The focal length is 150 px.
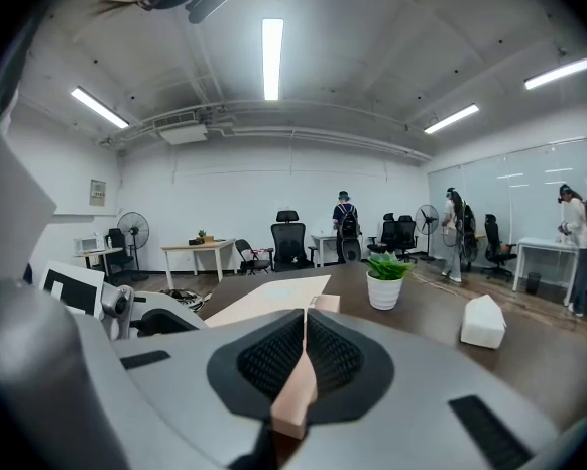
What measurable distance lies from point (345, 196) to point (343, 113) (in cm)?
217.5

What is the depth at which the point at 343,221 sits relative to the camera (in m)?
2.494

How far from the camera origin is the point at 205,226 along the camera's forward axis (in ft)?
9.858

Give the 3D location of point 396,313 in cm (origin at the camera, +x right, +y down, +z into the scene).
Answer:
(30.2, 23.3, 36.4)

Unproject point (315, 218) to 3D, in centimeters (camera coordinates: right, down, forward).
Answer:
(46.6, -36.0, 324.2)

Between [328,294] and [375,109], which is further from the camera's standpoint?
[375,109]

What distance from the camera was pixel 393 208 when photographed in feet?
11.241

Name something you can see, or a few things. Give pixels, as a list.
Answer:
- box [272, 300]

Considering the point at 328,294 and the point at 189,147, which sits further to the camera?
the point at 189,147

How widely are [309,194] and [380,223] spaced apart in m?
1.933

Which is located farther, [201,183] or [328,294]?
[201,183]

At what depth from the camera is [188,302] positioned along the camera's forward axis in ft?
5.720

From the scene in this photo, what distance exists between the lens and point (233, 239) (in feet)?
9.899

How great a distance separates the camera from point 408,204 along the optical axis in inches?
136.08

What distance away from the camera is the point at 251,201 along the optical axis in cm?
307.4

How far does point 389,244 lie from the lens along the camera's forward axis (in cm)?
316.7

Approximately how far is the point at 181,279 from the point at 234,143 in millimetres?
3072

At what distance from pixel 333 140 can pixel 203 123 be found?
2.561 meters
